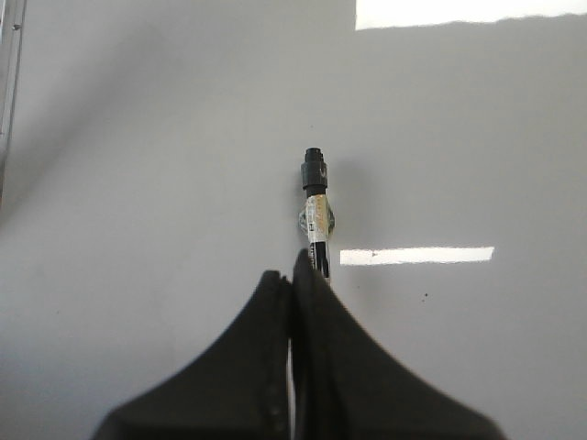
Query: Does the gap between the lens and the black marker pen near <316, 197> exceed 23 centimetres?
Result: yep
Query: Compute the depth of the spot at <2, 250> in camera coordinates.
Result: approx. 38.7 centimetres
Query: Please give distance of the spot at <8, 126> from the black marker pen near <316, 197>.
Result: approx. 28.8 centimetres
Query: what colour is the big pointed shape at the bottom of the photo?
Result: black
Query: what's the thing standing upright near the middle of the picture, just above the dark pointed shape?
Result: it looks like a marker pen with its cap on.
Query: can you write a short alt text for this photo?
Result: a gripper's view of a single small object on a plain, pale grey surface with bright reflections.
